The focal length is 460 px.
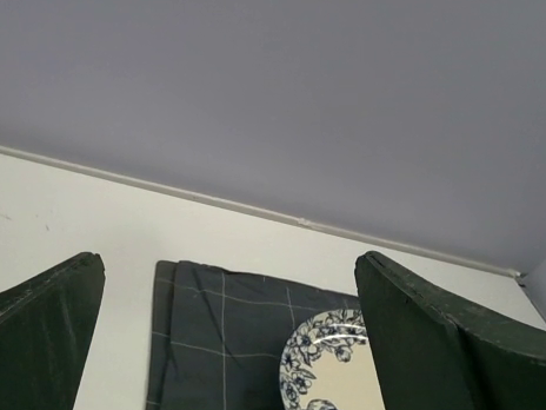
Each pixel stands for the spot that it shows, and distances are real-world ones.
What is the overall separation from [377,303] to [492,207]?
2.835ft

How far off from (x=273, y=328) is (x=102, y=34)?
0.455 metres

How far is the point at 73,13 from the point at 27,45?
0.081 m

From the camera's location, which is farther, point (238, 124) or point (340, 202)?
point (340, 202)

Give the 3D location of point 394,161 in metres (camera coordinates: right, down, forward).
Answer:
(0.209, -0.074, 0.805)

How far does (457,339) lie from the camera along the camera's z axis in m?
0.083

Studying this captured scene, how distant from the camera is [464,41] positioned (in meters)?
0.679

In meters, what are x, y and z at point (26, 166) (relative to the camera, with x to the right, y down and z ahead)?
(-0.371, -0.058, 0.670)

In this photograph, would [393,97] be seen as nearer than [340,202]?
Yes

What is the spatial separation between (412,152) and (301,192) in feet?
0.655

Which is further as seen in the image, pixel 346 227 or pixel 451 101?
pixel 346 227

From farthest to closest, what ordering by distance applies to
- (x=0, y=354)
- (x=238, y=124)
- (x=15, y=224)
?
(x=238, y=124), (x=15, y=224), (x=0, y=354)

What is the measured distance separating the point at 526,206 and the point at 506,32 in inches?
14.82

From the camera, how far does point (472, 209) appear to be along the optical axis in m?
0.897

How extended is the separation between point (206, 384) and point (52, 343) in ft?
1.422

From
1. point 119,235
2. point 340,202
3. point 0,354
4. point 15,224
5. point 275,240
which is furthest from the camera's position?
point 340,202

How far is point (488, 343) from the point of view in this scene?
0.074 m

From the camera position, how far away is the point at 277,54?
0.659 metres

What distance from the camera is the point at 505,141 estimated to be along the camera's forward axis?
0.805m

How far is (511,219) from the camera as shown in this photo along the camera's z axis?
3.046 ft

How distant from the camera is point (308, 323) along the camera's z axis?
54.7cm

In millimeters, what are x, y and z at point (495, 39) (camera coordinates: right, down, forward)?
(323, -240, 682)

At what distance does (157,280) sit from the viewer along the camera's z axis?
59.9 cm
